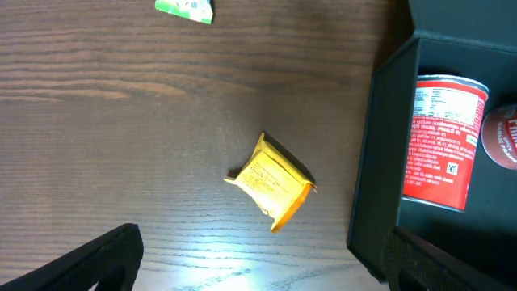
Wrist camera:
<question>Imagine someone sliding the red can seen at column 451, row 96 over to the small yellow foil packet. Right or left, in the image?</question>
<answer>left</answer>
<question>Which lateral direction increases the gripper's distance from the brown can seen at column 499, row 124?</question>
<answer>left</answer>
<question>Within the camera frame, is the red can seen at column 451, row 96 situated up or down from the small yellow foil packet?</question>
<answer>up</answer>
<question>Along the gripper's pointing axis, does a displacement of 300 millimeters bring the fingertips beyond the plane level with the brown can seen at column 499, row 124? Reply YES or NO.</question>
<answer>YES</answer>
